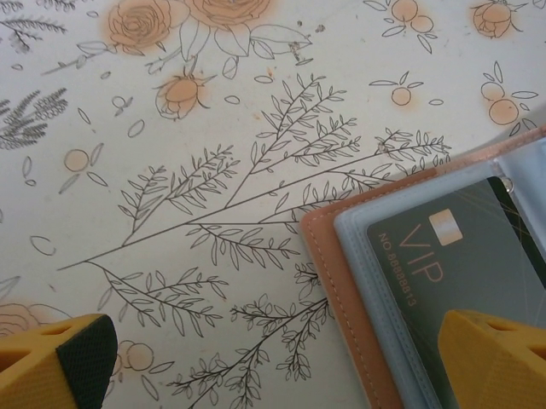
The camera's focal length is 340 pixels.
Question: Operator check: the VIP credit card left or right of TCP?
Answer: right

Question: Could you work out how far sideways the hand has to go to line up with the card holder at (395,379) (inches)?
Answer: right by 1.6 in

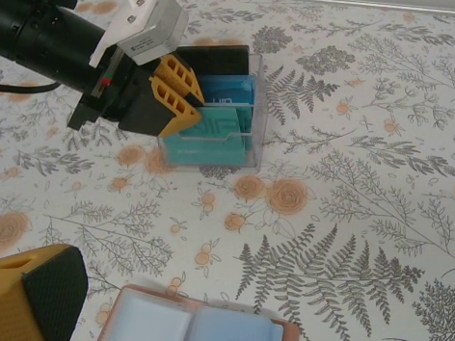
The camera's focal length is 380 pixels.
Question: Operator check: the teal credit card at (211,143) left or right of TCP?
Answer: left

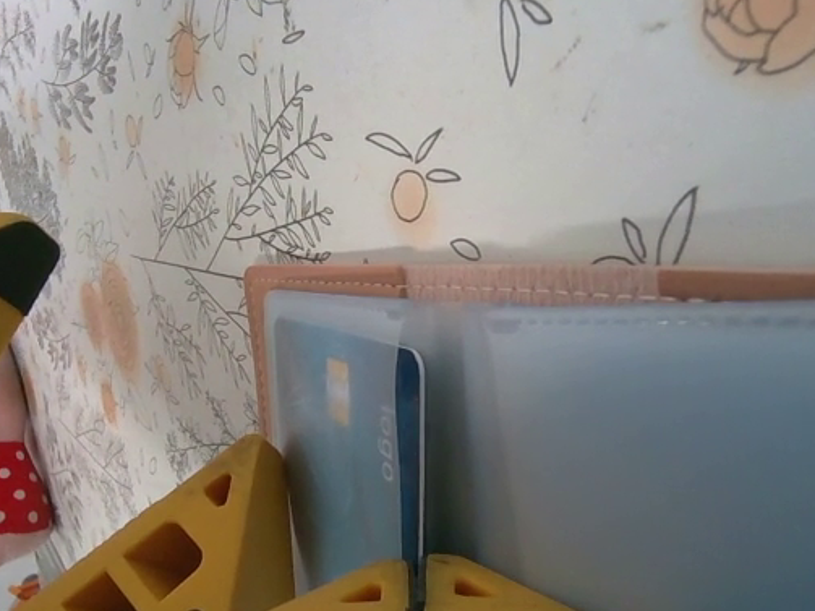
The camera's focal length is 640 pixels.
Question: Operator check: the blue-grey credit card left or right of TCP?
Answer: left

